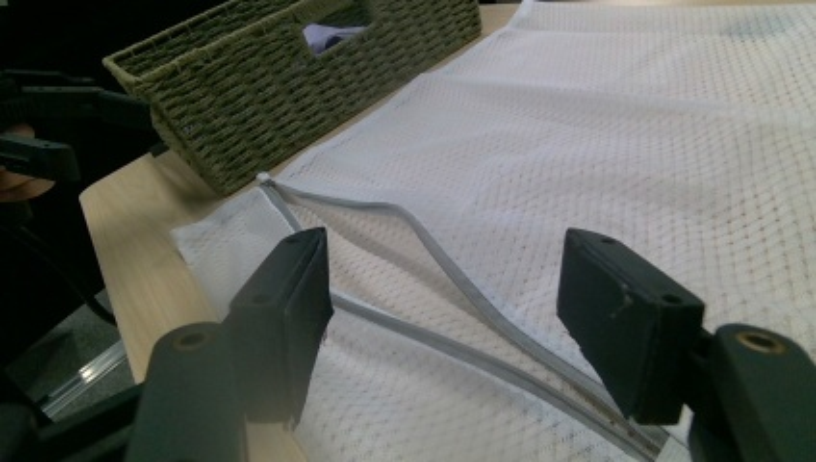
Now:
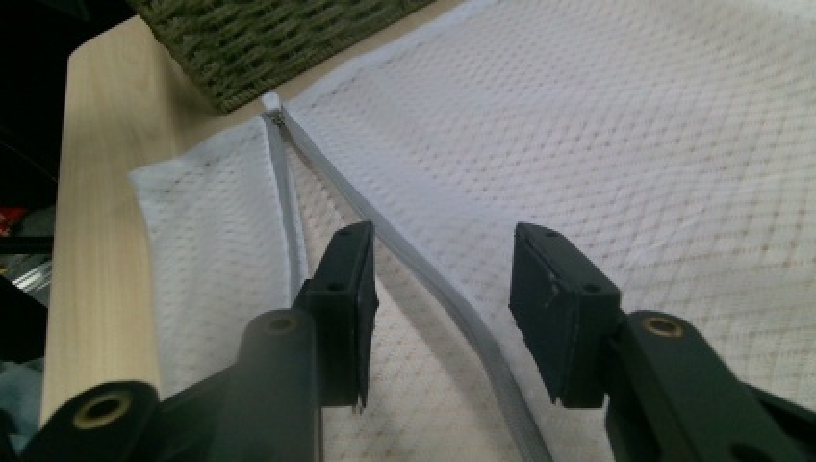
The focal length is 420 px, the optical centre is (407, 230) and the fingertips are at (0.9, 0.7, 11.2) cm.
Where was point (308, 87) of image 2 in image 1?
[285, 167]
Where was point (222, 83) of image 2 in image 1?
[225, 176]
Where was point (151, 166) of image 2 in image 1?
[182, 227]
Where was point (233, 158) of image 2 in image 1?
[243, 213]
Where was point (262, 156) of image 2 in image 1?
[266, 206]
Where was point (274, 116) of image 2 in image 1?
[267, 182]
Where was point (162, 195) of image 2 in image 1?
[194, 242]
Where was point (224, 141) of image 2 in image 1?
[233, 204]
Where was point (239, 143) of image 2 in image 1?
[245, 202]
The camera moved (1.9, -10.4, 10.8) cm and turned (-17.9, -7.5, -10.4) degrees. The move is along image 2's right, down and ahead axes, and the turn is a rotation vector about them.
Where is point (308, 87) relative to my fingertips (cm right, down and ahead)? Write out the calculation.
Match in image 1: (285, 167)
Lens distortion: small
With the camera's turn undone = (285, 167) rotated by (17.9, 7.5, 10.4) degrees = (360, 7)
Disparity in y = 7 - 87 = -80 px
Pixels from centre = 7 - 230 = -223 px
Depth = (focal length * move down - pixels from centre * move ahead) / disparity = (420 * (-10.4) - (-223) * 10.8) / (-80) = (-4368 - (-2408.4)) / (-80) = -1959.6 / (-80) = 24.5 cm
Right of the camera = (x - centre x) * depth / focal length = (308 - 407) * 24.5 / 420 = -5.8 cm
Down from the camera = (y - centre y) * depth / focal length = (87 - 230) * 24.5 / 420 = -8.3 cm
From the fingertips = (right, down, depth) - fingertips = (-5.8, -8.3, 24.5) - (0.9, 0.7, 11.2) = (-6.7, -9.0, 13.3) cm
Is that point where the fingertips would close? no
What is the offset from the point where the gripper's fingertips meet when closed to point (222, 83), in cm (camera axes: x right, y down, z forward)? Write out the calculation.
Match in image 1: (225, 176)
Lens distortion: small
With the camera's turn undone = (225, 176) rotated by (17.9, 7.5, 10.4) degrees = (297, 9)
Disparity in x = 297 - 222 = 75 px
Pixels from centre = 297 - 407 = -110 px
Depth = (focal length * move right - pixels from centre * move ahead) / disparity = (420 * 1.9 - (-110) * 10.8) / 75 = (798 - (-1188)) / 75 = 1986 / 75 = 26.5 cm
Right of the camera = (x - centre x) * depth / focal length = (222 - 407) * 26.5 / 420 = -11.7 cm
Down from the camera = (y - centre y) * depth / focal length = (83 - 230) * 26.5 / 420 = -9.3 cm
From the fingertips = (right, down, depth) - fingertips = (-11.7, -9.3, 26.5) - (0.9, 0.7, 11.2) = (-12.6, -10.0, 15.3) cm
Is that point where the fingertips would close? no
